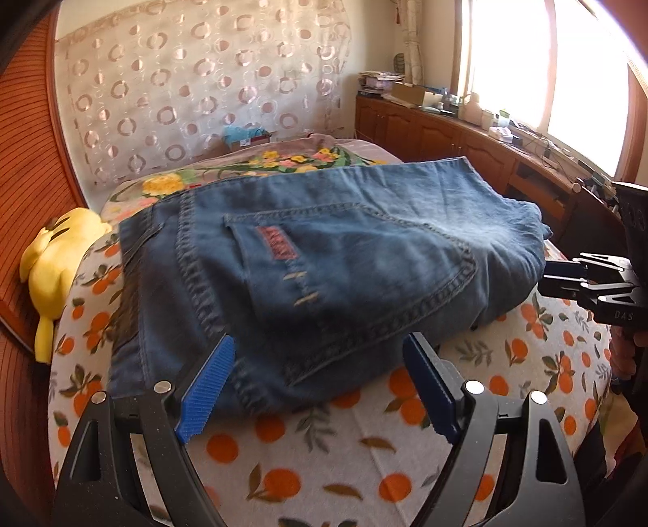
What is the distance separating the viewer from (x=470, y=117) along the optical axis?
1160mm

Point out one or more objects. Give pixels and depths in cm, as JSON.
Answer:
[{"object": "orange-fruit-print white blanket", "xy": [324, 458], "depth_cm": 11.3}]

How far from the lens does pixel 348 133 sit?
188.6 cm

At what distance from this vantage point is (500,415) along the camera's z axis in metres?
0.054

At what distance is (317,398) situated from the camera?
0.128 m

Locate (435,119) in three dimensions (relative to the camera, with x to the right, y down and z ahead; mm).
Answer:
(721, -937, 1208)

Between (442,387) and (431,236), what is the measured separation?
0.120m

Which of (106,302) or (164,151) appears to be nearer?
(106,302)

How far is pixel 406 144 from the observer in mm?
1499

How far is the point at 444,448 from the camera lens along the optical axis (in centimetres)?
11.0

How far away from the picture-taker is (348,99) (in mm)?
1689

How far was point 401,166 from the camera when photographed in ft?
0.988

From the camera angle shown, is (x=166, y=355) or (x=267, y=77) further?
(x=267, y=77)

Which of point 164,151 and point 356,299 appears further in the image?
point 164,151

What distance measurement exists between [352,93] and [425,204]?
6.473ft

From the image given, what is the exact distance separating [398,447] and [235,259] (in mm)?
150

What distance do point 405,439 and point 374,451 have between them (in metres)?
0.020

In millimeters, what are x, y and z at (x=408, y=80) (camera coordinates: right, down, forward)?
(692, -1470, 1411)
